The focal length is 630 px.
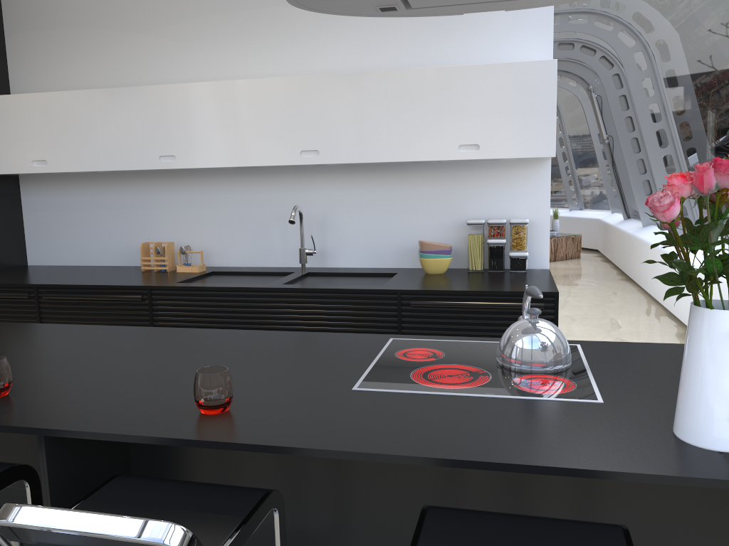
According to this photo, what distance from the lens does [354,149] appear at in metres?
3.68

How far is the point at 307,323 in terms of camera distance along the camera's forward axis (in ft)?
11.2

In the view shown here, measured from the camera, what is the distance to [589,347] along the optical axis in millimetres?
2067

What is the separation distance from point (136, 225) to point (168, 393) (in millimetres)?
3027

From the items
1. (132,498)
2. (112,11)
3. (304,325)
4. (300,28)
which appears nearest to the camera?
(132,498)

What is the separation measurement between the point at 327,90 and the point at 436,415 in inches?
103

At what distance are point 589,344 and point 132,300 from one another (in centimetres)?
259

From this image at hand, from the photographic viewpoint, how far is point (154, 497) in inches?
54.0

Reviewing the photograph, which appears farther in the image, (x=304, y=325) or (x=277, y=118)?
(x=277, y=118)

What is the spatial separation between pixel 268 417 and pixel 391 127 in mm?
2441

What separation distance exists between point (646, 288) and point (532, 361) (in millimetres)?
6258

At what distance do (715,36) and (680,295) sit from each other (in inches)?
184

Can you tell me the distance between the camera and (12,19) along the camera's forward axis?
444 cm

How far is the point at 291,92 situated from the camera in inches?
146

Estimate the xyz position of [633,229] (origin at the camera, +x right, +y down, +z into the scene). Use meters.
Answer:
(3.75, -0.61, 8.78)

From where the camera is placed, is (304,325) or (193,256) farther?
(193,256)

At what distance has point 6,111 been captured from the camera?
4.17 m

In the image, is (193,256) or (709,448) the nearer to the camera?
(709,448)

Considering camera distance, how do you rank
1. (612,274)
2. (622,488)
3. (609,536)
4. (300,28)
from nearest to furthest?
(609,536), (622,488), (300,28), (612,274)

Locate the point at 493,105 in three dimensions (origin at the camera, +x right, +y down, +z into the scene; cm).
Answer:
(71, -92, 347)

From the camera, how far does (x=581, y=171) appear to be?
12.5m

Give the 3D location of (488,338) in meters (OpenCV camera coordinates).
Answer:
(0.43, 0.23, 2.21)

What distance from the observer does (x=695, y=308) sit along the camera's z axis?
1.29 meters
